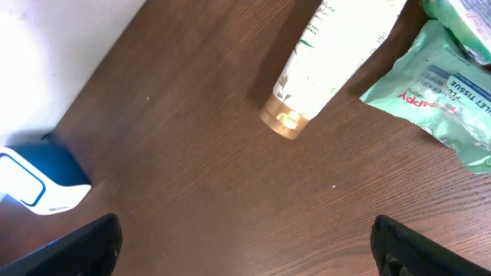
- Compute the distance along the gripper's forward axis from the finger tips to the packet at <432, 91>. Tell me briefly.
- About 12.0 centimetres along the axis.
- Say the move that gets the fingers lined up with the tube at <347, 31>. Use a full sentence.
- Move the gripper 8.8 centimetres to the right and 6.5 centimetres up.
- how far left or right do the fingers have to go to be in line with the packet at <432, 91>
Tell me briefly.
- Should be 14.8 centimetres to the right.
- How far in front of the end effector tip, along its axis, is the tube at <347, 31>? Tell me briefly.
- Something like 15.8 centimetres.
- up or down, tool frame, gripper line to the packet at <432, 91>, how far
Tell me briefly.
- Looks like 2.3 centimetres up.
